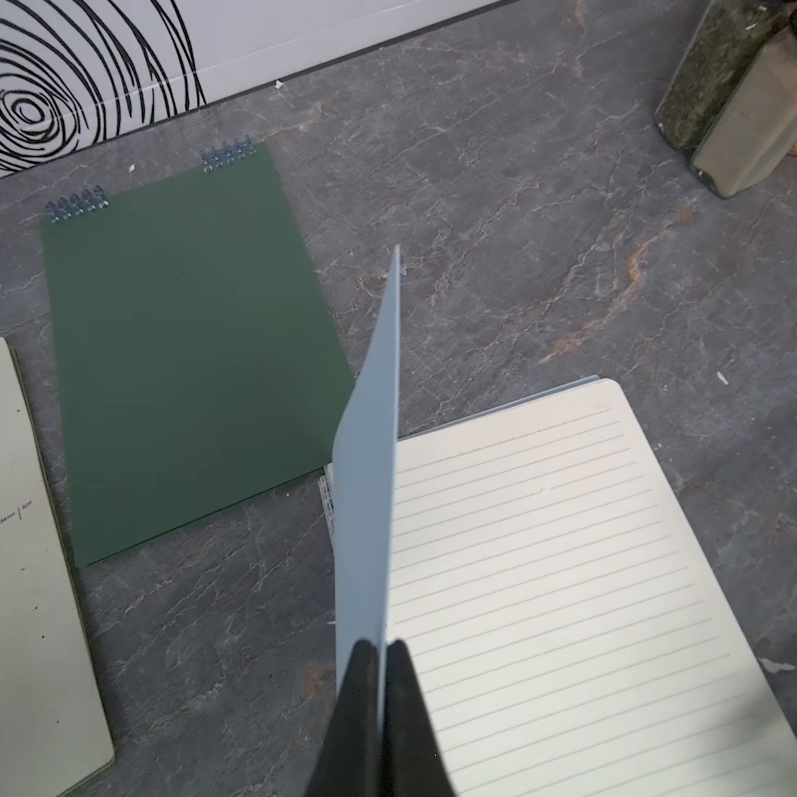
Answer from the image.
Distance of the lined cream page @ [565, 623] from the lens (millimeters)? 236 mm
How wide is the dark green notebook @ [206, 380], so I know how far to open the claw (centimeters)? 18.7 cm
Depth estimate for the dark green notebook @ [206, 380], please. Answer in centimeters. 29.8 cm
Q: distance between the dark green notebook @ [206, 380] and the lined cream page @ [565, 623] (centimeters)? 25.5 cm
